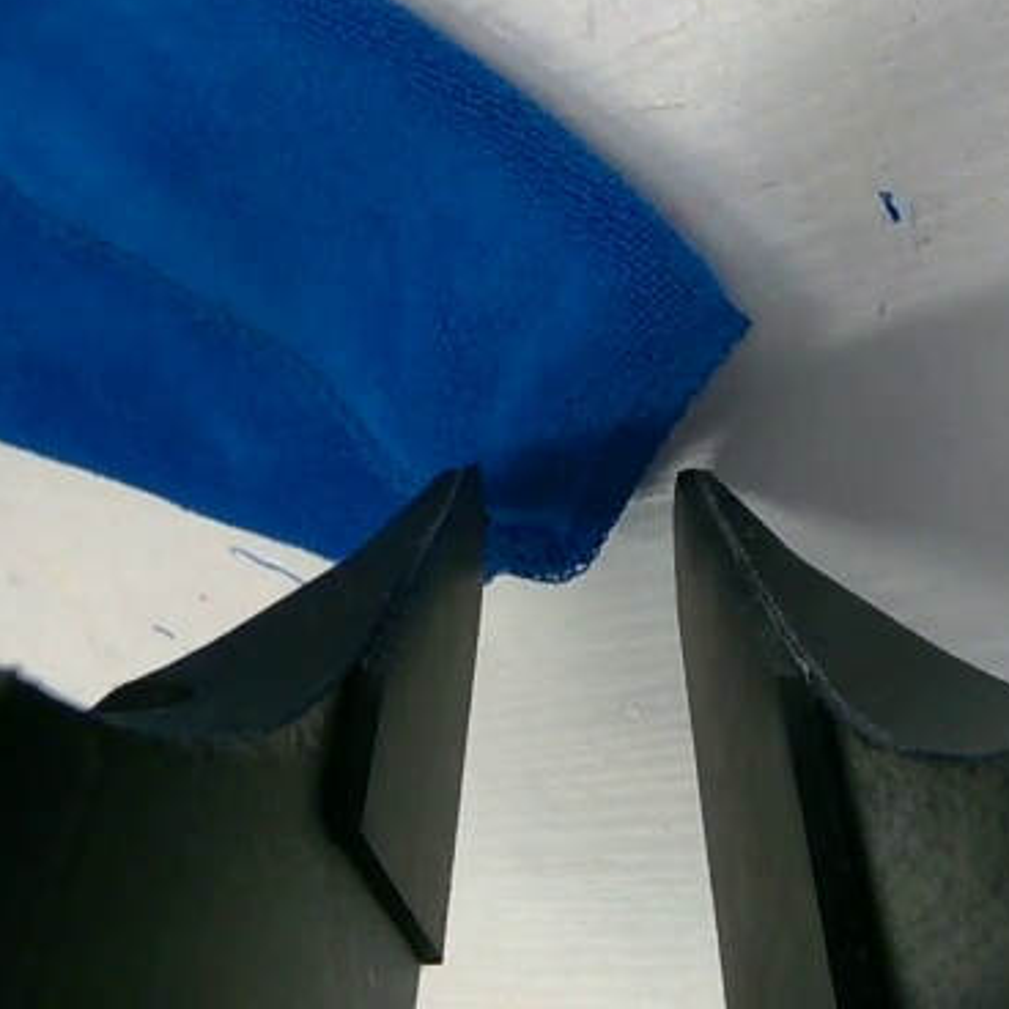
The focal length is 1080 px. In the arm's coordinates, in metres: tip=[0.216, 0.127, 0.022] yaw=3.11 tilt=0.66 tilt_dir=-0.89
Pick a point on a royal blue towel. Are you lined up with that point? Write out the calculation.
Royal blue towel: at (75, 171)
Where the gripper would land if it went straight down: (608, 467)
Offset right in the image: about -0.091 m
Offset up in the image: about 0.036 m
Image right, in the arm's axes = (cos(yaw), sin(yaw)) = (cos(3.11), sin(3.11)) = (-1.000, 0.032)
Image up, in the arm's axes = (-sin(yaw), cos(yaw)) = (-0.032, -1.000)
Move = offset right * image right + offset up * image up = -0.091 * (-1.000, 0.032) + 0.036 * (-0.032, -1.000) = (0.090, -0.039) m
Target = tip + move = (0.216, 0.127) + (0.090, -0.039) = (0.306, 0.088) m
Length of the move = sqrt(0.090^2 + (-0.039)^2) = 0.098 m
Lined up (within 0.02 m)? 0.098 >= 0.02, so no
